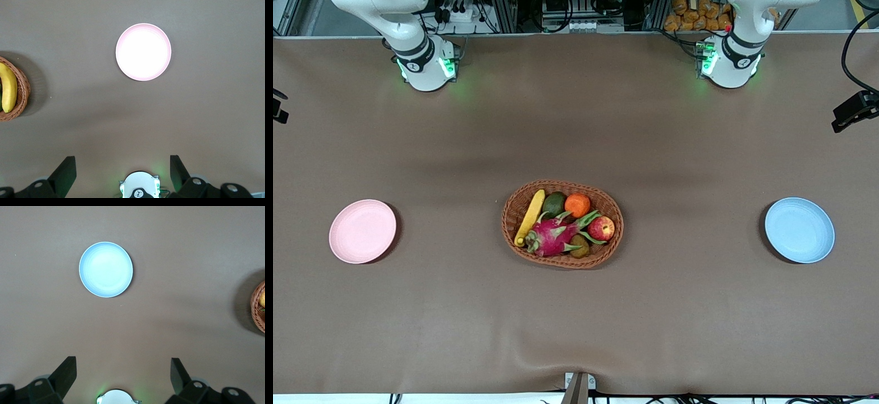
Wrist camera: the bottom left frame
How far from the camera would you say the blue plate at (106, 269) is?
[A] 26 centimetres [B] 60 centimetres [C] 40 centimetres [D] 91 centimetres
-> B
Tell me how wide the blue plate at (106, 269) is.
[A] 11 centimetres [B] 6 centimetres [C] 20 centimetres [D] 36 centimetres
-> C
